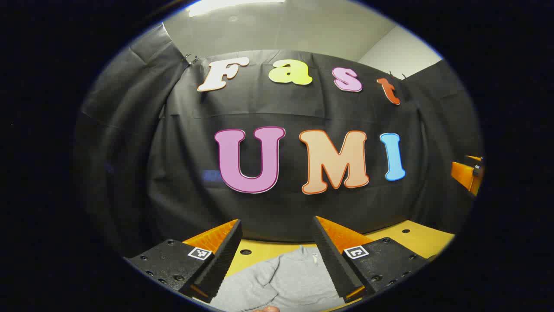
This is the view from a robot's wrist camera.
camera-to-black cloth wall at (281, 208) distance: 575 millimetres
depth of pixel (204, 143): 590 millimetres
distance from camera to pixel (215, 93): 620 millimetres
